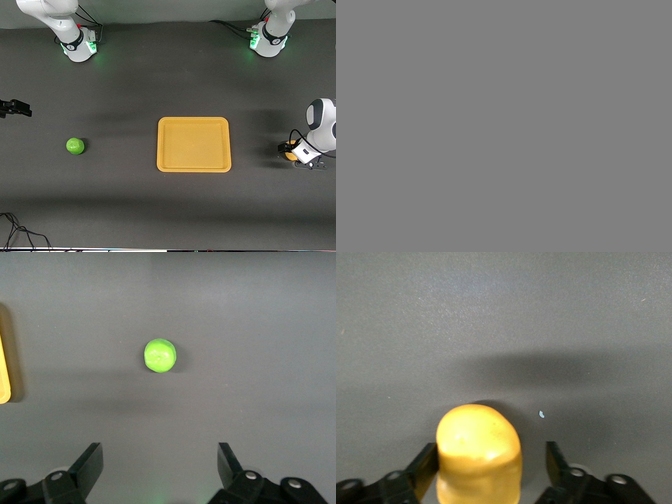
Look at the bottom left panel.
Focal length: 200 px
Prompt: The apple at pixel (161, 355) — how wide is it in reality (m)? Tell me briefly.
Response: Side to side, the width of the apple at pixel (161, 355) is about 0.074 m.

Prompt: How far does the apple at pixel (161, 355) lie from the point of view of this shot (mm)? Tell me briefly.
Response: Looking through the camera, the apple at pixel (161, 355) is about 444 mm away.

